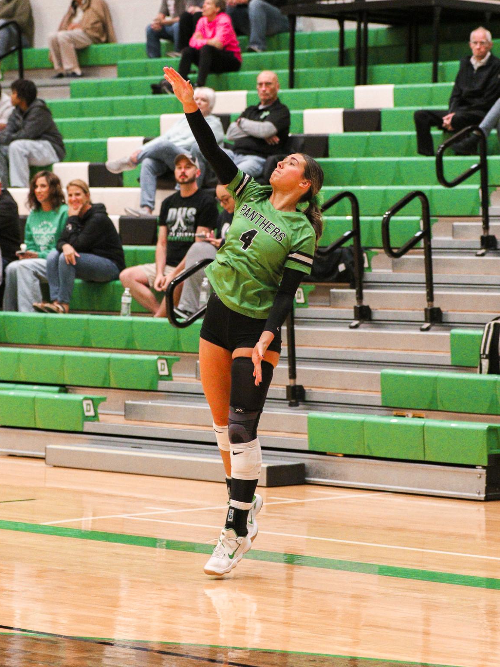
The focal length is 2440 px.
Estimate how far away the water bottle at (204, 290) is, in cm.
1457.2
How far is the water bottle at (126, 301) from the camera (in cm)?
1582.5
